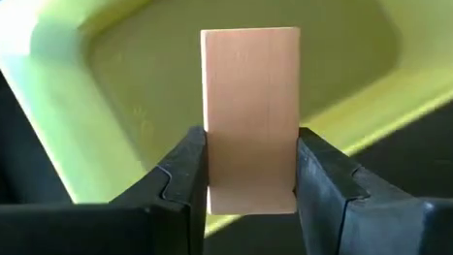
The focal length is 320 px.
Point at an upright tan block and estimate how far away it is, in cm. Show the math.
Position in the image: (250, 118)
Opposite edges: (250, 28), (250, 213)
Size in the image = 213 - 28 = 185 px
Actual size ~ 5.5 cm
Depth = focal length * actual size / size in the image = 320 * 5.5 / 185 = 9.5 cm
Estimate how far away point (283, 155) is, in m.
0.093
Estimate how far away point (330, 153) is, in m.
0.084
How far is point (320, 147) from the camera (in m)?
0.088
